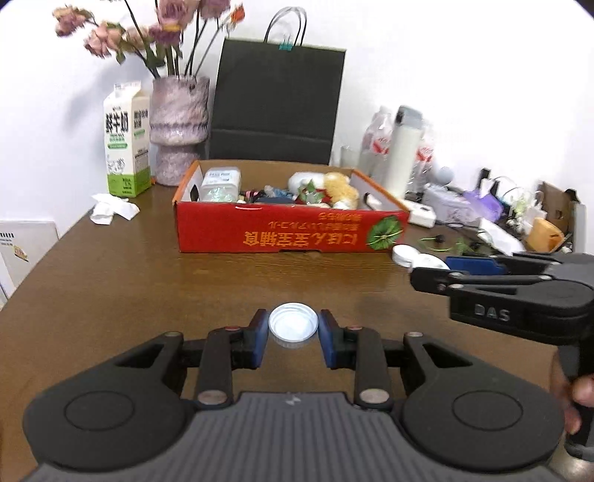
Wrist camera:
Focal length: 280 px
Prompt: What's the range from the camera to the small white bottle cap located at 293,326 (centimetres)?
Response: Approximately 14.4 centimeters.

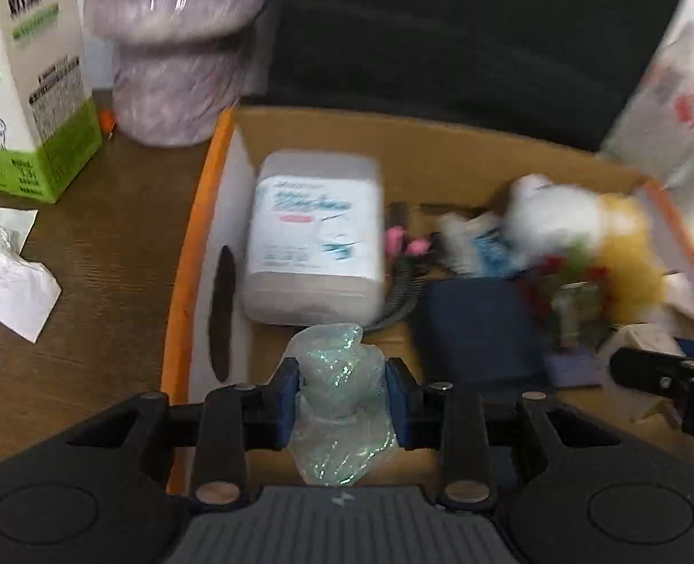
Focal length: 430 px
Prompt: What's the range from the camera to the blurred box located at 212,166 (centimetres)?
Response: Approximately 18.8 centimeters.

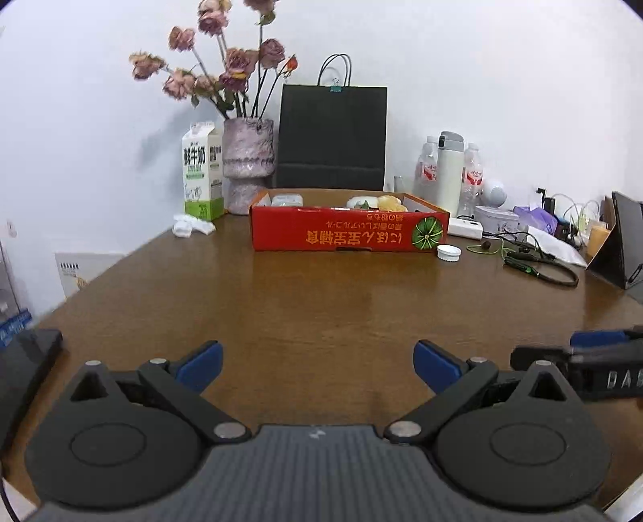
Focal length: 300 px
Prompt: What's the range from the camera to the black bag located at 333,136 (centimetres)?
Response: Approximately 64.1 centimeters.

